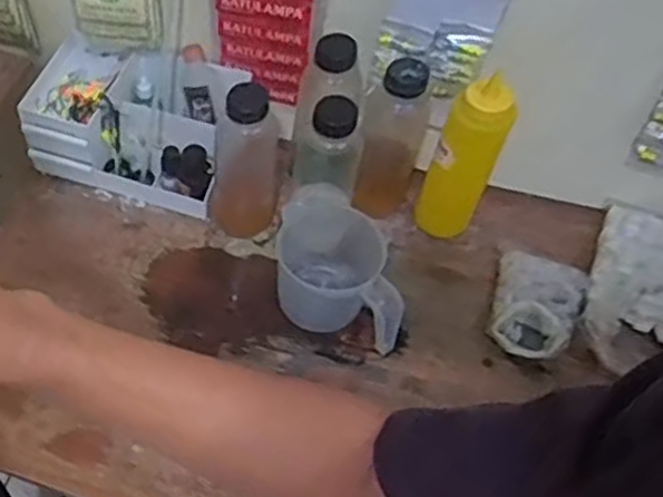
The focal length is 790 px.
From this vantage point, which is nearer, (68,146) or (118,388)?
(118,388)

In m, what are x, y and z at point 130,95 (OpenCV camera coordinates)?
(-0.237, -0.181, 0.910)

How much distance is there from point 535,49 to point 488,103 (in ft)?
0.309

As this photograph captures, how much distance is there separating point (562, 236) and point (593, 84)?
16.5 cm

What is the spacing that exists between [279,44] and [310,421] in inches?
20.59

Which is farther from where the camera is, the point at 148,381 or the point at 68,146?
the point at 68,146

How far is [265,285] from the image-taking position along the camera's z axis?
848 millimetres

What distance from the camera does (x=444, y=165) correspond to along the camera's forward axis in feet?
2.731

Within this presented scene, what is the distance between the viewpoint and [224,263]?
0.863 m

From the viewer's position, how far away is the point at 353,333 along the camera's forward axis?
825 mm

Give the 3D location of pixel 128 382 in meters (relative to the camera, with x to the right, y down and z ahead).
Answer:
(-0.099, 0.065, 0.370)

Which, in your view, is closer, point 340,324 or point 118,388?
point 118,388

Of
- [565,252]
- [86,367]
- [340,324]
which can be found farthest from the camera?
[565,252]

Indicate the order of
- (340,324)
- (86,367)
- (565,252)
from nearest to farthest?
(86,367) → (340,324) → (565,252)

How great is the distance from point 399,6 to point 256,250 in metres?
0.282

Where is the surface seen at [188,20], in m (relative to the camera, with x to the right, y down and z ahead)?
(-0.158, -0.247, 0.857)

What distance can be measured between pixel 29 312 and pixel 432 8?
53.8 cm

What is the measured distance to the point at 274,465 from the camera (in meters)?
0.409

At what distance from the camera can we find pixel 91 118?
837 millimetres

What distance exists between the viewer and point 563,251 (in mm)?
928

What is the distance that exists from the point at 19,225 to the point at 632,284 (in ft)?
2.119

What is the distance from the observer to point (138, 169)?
90.2cm

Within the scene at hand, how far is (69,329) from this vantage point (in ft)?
1.180
